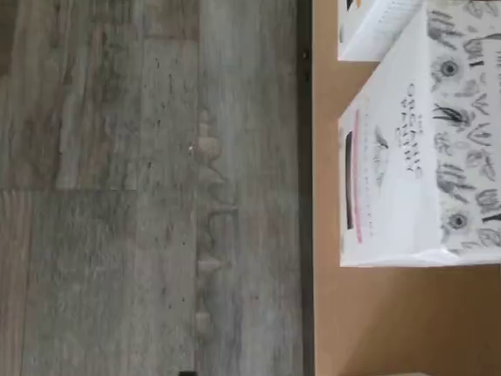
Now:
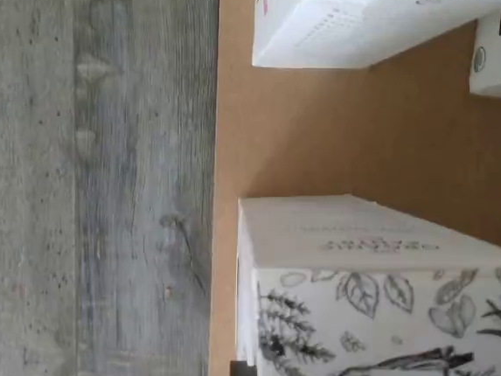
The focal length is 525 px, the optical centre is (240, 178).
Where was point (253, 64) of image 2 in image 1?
[341, 265]
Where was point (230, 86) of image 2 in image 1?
[323, 282]
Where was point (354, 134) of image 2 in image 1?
[420, 317]
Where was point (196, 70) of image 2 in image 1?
[286, 263]
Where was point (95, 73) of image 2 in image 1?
[211, 268]
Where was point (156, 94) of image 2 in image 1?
[256, 282]
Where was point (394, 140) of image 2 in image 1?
[451, 322]
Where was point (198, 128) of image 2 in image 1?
[289, 308]
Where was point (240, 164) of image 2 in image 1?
[335, 343]
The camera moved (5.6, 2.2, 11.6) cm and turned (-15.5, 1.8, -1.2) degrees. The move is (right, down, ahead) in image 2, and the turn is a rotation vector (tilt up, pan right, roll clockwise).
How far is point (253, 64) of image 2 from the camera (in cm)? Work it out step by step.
Match in image 1: (341, 265)
Lens distortion: small
Without the rotation = (341, 265) rotated by (15.5, -1.8, 1.2) degrees = (323, 124)
Shift in x = 323 − 253 = 70 px
Pixels from centre = 323 − 240 = 83 px
Depth = (focal length × move right − pixels from centre × move ahead) ÷ shift = (525 × 5.6 − 83 × 11.6) ÷ 70 = (2940 − 962.8) ÷ 70 = 1977.2 ÷ 70 = 28.2 cm
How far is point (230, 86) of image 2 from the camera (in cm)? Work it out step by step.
Match in image 1: (323, 282)
Lens distortion: small
Without the rotation = (323, 282) rotated by (15.5, -1.8, 1.2) degrees = (304, 140)
Shift in x = 304 − 230 = 74 px
Pixels from centre = 304 − 240 = 64 px
Depth = (focal length × move right − pixels from centre × move ahead) ÷ shift = (525 × 5.6 − 64 × 11.6) ÷ 74 = (2940 − 742.4) ÷ 74 = 2197.6 ÷ 74 = 29.7 cm
